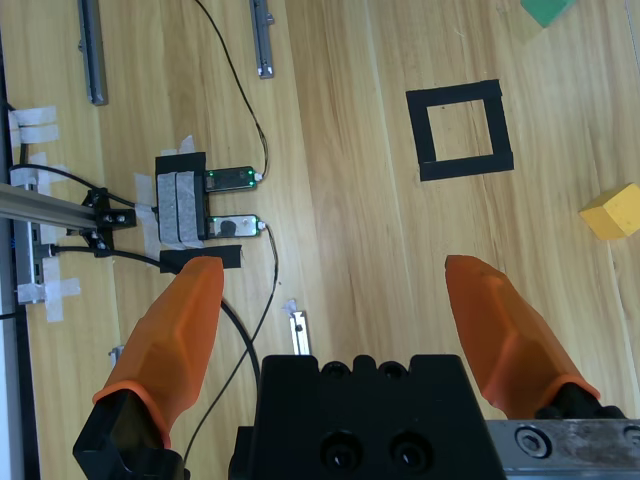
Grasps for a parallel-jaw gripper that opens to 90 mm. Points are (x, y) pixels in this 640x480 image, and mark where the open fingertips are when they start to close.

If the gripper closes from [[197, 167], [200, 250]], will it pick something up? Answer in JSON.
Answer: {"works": true}

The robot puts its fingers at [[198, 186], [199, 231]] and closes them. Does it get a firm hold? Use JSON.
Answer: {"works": false, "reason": "too_narrow"}

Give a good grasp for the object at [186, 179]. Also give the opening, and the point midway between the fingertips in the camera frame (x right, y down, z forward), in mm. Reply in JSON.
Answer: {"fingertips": [[203, 166], [213, 249]], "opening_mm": 90, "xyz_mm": [-120, -44, 420]}

